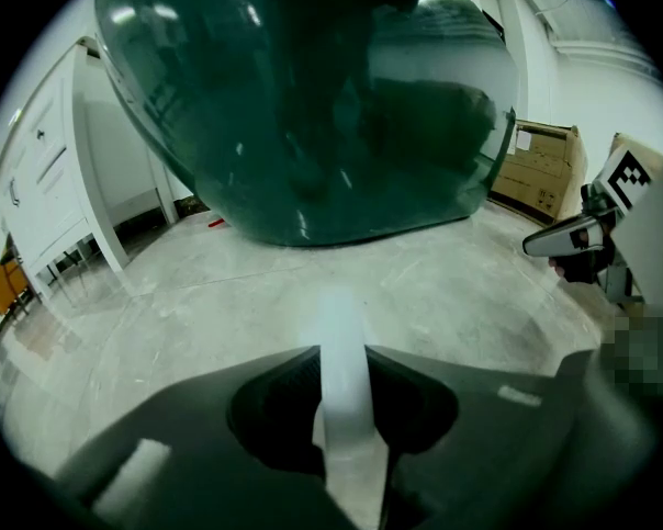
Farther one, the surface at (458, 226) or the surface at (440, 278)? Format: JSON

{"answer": "surface at (458, 226)"}

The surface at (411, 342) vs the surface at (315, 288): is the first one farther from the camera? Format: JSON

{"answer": false}

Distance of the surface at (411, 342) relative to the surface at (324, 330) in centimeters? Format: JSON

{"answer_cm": 9.2}

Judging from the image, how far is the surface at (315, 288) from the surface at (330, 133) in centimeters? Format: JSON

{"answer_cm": 19.4}

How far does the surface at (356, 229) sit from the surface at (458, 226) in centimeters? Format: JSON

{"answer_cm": 34.0}

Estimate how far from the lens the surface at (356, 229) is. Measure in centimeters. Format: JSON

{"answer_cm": 28.9}

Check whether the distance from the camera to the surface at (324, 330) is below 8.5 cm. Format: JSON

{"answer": false}

